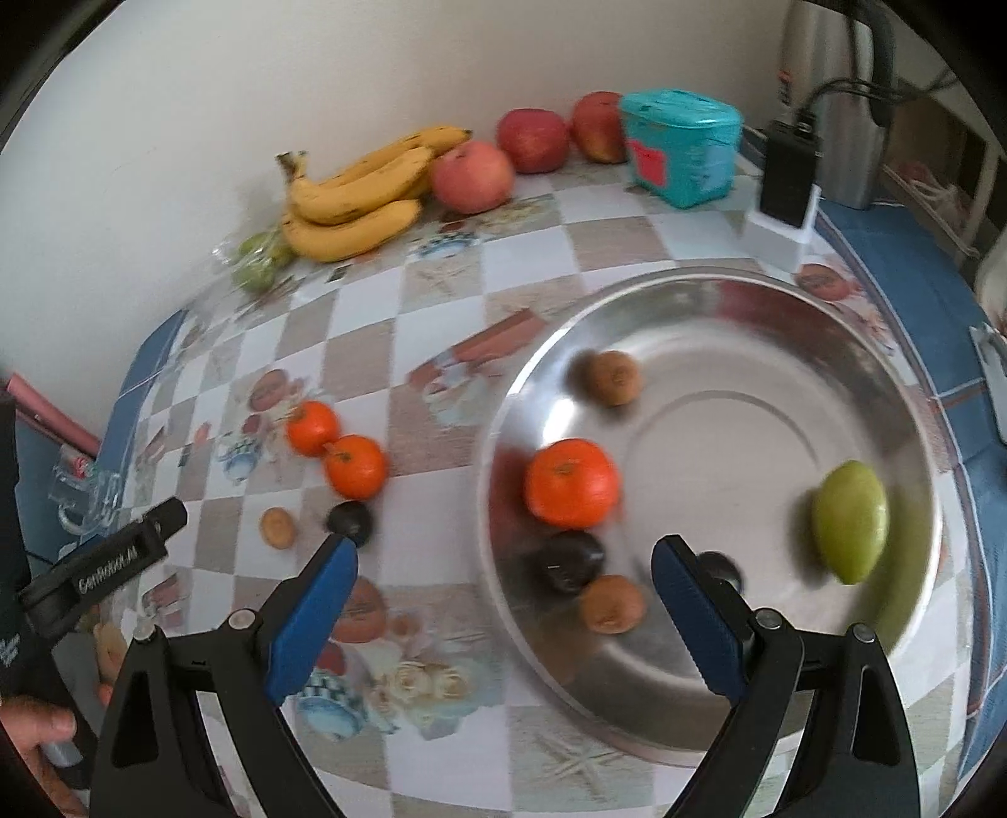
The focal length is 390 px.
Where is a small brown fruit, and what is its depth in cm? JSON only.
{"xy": [277, 528], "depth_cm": 19.9}
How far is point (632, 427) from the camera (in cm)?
18.6
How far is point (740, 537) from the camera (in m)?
0.147
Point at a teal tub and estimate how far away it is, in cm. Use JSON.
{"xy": [683, 146], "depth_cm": 19.5}
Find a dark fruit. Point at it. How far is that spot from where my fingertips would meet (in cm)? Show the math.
Where the fingertips would meet: pixel (504, 538), depth ≈ 12.9 cm
Dark fruit: pixel (570, 562), depth ≈ 14.9 cm
Ahead = object depth - fingertip depth = 14.9 - 12.9 = 2.0 cm
Right of the fingertips ≈ 2.7 cm
Down from the fingertips ≈ 1.7 cm
Distance = √(ahead² + right² + down²) = √(2.0² + 2.7² + 1.7²) = 3.8 cm
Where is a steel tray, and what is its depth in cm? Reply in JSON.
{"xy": [818, 352], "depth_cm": 15.6}
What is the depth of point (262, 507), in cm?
23.3
